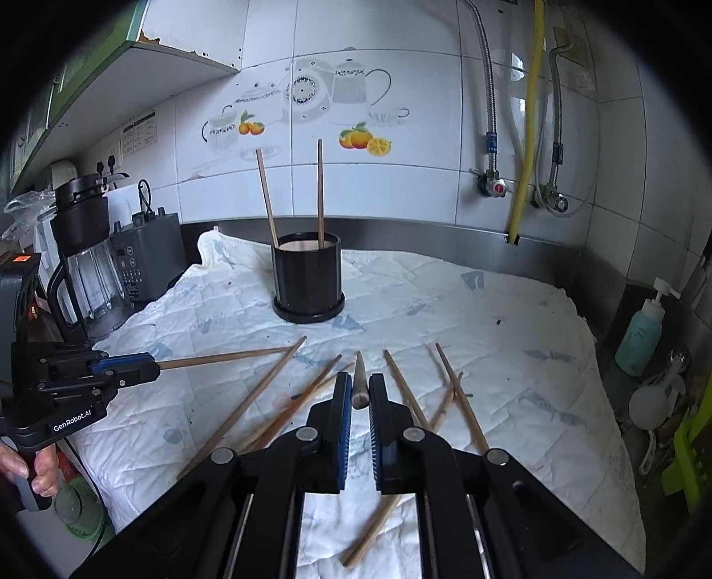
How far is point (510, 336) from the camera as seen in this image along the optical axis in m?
0.363

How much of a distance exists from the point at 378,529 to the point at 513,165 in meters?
0.590

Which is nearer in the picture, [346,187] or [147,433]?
[147,433]

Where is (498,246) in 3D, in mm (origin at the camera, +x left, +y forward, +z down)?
(-277, 479, -121)

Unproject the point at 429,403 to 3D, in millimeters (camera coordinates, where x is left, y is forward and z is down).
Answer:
(-75, 264, 100)

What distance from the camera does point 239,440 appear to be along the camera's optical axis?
21.8 cm

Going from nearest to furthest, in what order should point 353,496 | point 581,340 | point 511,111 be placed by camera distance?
point 353,496, point 581,340, point 511,111

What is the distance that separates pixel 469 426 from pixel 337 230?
0.422 metres

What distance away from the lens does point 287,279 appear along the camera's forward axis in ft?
1.221

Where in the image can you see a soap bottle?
(641, 330)

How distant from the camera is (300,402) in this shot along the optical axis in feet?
0.854

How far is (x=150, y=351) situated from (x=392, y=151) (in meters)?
0.536

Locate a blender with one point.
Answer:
(89, 267)

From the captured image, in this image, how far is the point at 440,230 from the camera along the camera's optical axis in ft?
1.605

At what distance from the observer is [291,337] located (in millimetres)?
364

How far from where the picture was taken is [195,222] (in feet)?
1.825

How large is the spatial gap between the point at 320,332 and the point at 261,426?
0.552 ft

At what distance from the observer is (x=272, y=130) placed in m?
0.457

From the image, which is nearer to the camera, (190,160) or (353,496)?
(353,496)
